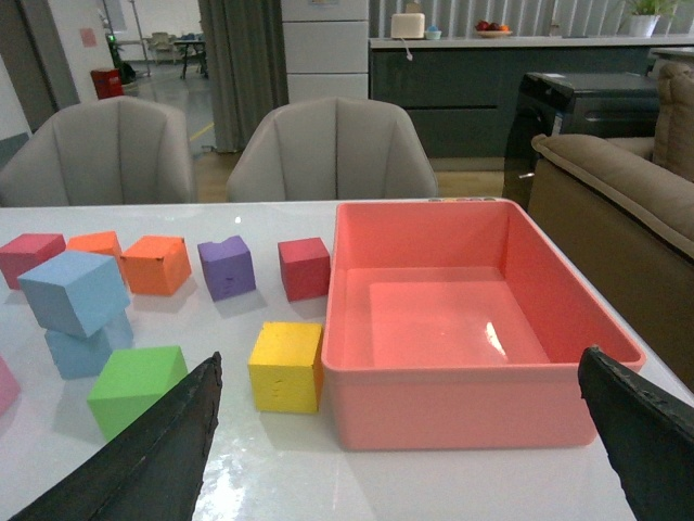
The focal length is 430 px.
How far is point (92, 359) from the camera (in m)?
0.45
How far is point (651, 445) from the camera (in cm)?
7.8
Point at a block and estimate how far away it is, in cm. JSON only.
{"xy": [285, 368], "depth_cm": 38.1}
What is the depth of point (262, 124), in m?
1.03
